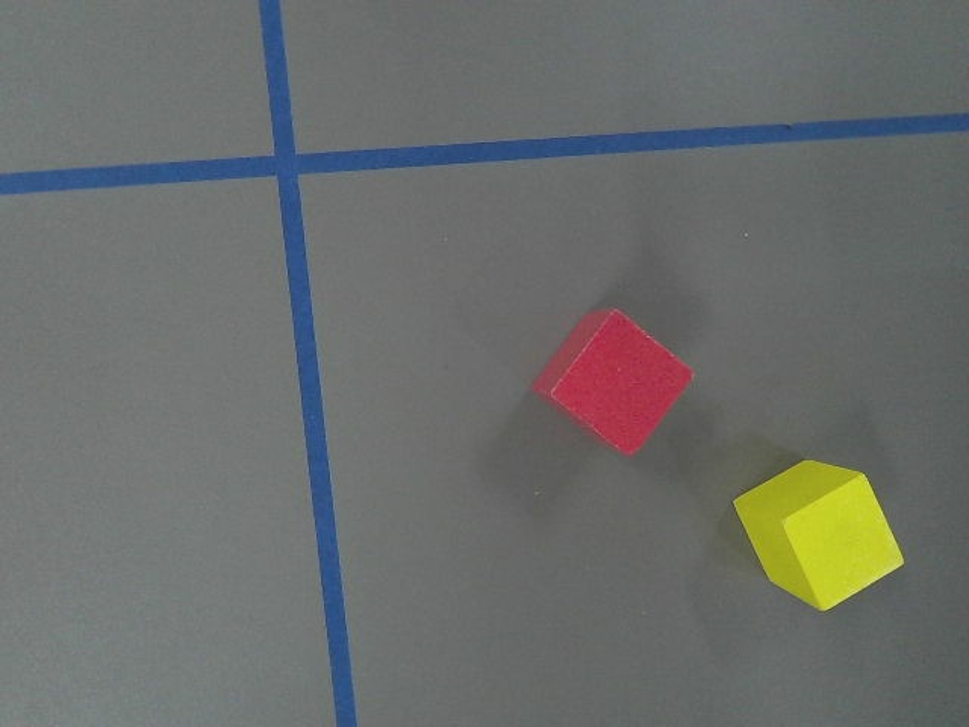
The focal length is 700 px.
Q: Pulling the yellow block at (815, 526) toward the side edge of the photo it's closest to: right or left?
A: right
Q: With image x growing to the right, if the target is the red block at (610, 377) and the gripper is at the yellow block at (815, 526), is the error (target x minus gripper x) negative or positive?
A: negative
